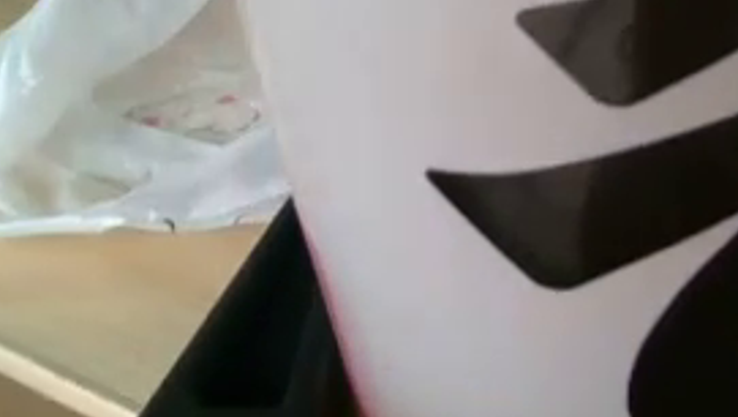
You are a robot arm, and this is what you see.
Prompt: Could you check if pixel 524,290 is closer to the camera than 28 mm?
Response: No

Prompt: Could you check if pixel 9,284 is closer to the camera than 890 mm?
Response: Yes

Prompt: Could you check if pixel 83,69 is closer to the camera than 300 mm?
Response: No

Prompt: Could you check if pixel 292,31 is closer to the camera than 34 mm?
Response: No

